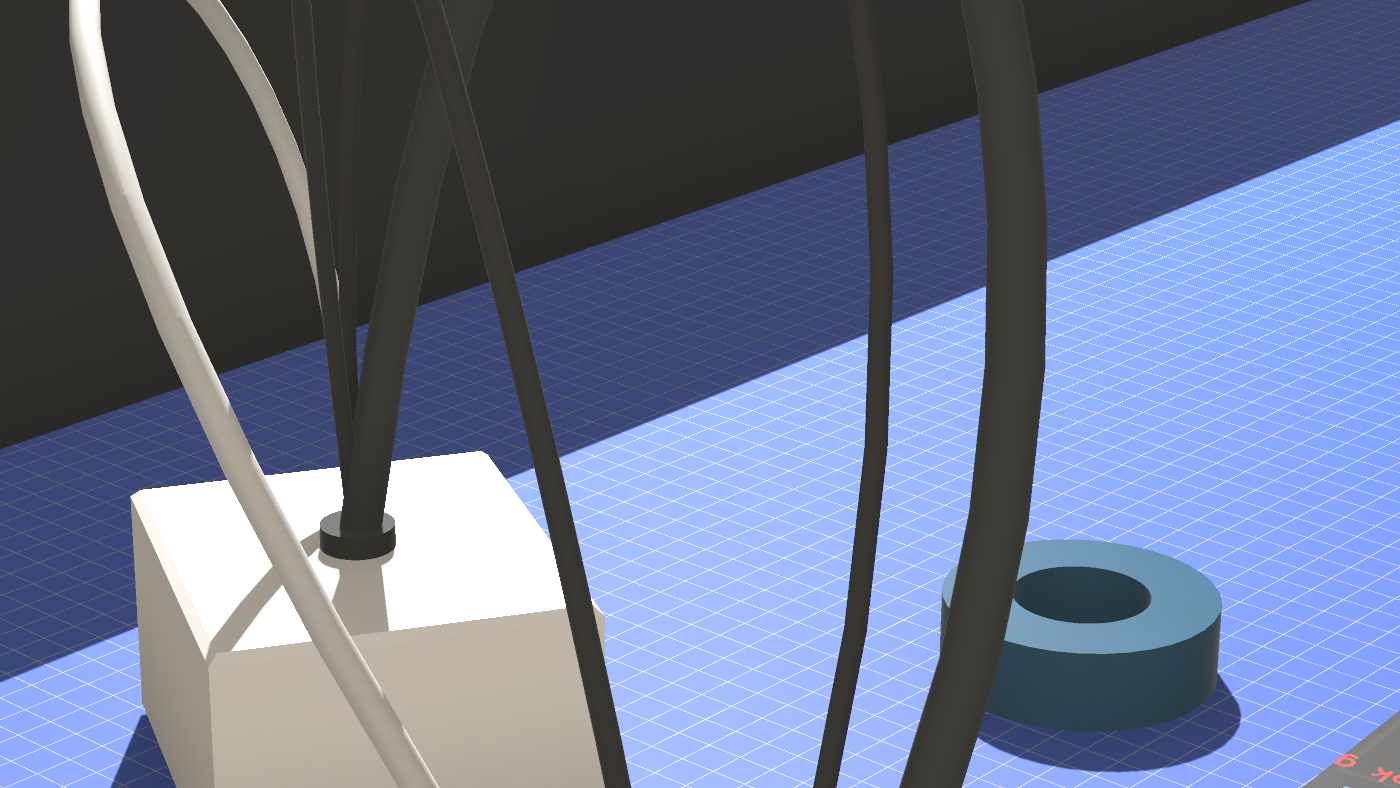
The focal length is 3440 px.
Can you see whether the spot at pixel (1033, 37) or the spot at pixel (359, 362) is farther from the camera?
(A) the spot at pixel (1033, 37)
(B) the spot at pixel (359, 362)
A
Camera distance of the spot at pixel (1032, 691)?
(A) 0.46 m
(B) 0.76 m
B
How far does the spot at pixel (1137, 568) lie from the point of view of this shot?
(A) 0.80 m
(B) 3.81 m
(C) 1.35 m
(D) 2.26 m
A
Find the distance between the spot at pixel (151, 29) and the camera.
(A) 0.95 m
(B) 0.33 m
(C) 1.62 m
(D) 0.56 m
A
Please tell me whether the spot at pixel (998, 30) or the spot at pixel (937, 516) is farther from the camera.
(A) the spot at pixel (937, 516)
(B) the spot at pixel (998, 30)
A
